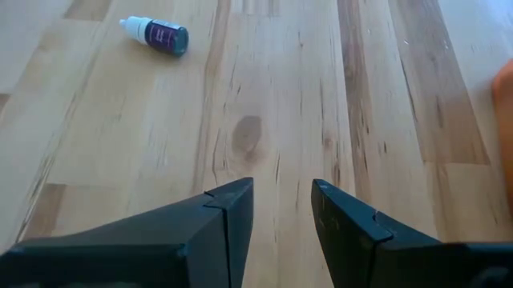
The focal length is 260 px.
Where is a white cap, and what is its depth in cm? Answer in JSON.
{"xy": [134, 25], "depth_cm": 17.4}
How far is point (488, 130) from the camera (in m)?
0.17
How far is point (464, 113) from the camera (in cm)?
17.7
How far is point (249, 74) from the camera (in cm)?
18.2
